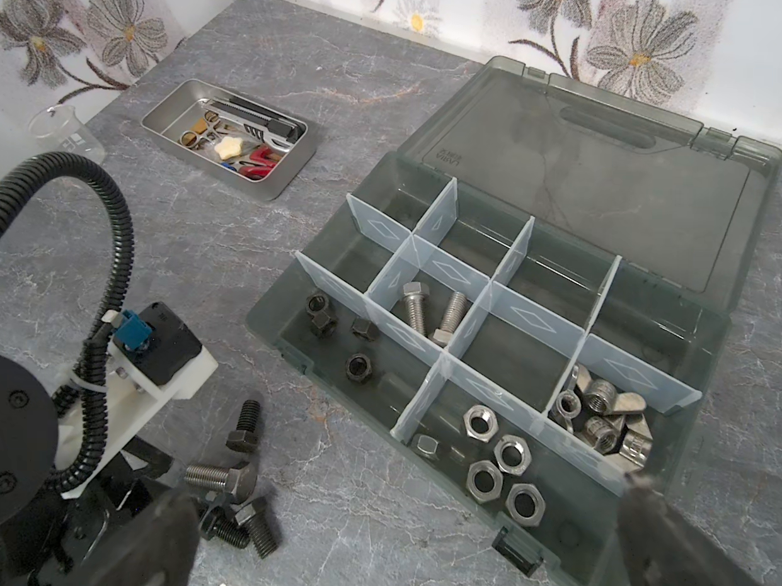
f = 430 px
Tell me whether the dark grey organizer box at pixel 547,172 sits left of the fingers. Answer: no
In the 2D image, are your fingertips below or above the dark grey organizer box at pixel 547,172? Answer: below
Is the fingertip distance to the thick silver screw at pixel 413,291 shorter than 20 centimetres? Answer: no
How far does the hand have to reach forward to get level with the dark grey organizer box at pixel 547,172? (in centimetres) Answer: 35.8
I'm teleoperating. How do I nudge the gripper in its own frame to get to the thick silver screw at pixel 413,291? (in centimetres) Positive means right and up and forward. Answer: 0.9, -8.2, 24.8
